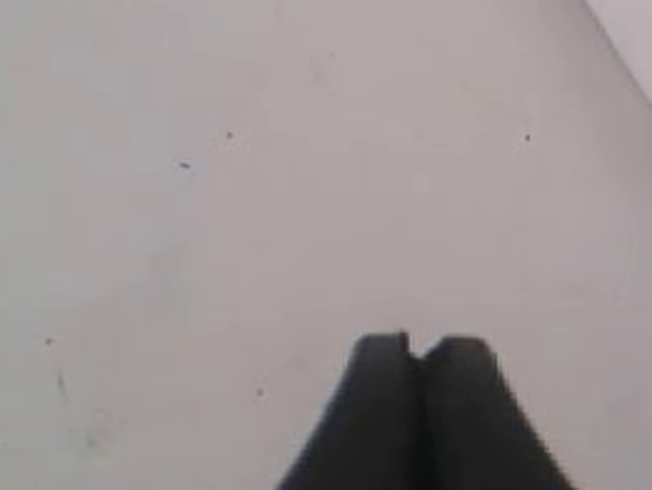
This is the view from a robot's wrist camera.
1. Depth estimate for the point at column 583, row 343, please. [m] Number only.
0.277
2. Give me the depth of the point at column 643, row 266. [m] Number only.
0.292
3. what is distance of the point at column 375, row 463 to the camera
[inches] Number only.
3.6
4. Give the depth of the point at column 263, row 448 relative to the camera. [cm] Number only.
26.2
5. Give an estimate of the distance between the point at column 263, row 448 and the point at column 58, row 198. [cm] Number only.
9.2
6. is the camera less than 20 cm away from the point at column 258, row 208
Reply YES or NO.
NO
